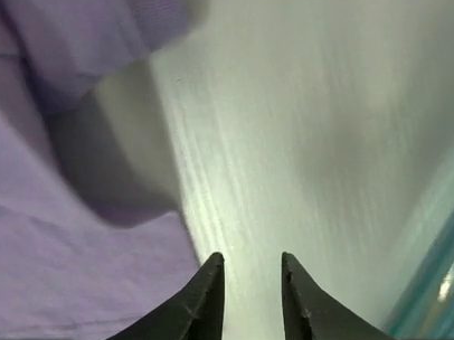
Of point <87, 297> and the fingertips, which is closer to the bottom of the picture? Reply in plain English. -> Point <87, 297> is closer to the bottom edge than the fingertips.
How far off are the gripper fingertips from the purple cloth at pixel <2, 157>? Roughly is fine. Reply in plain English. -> Distance from the claw tips to the purple cloth at pixel <2, 157> is estimated at 14 cm.
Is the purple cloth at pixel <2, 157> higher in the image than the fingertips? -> Yes.
